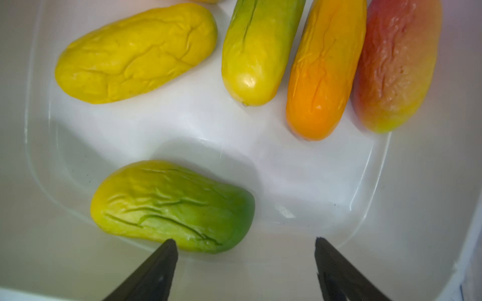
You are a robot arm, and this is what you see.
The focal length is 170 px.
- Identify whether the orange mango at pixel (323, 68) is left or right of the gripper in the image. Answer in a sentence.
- In this image, the orange mango at pixel (323, 68) sits on the gripper's right.
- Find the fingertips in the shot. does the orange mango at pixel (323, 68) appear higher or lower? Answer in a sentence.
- In the shot, the orange mango at pixel (323, 68) appears higher than the fingertips.
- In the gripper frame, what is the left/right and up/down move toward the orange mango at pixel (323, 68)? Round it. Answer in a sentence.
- To center the orange mango at pixel (323, 68) on the tool axis, the gripper moves 6 centimeters right and 8 centimeters up.
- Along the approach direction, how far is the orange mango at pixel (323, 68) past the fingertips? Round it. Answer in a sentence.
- Measured along the approach axis, the fingertips are short of the orange mango at pixel (323, 68) by 7 centimeters.
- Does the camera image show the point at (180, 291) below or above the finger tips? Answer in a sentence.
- In the camera image, the point at (180, 291) is below the finger tips.
